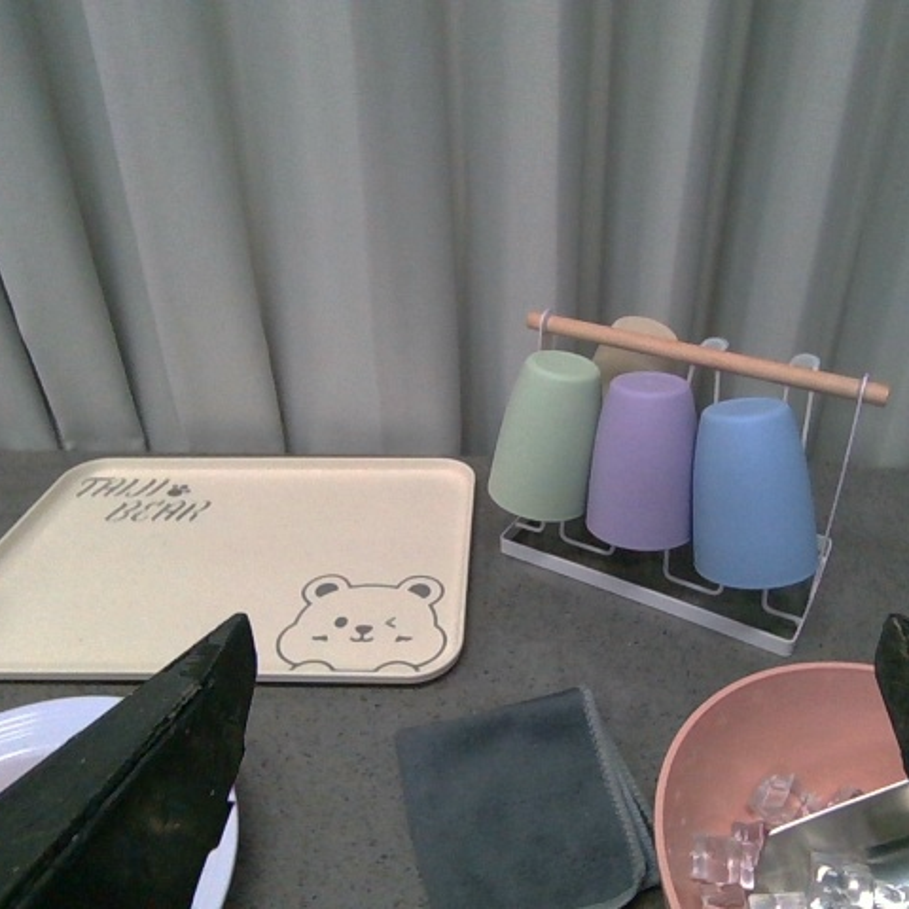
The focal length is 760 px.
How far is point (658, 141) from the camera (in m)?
0.614
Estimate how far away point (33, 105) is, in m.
0.586
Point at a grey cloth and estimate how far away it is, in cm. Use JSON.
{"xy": [529, 813], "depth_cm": 39.6}
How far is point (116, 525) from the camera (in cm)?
64.7
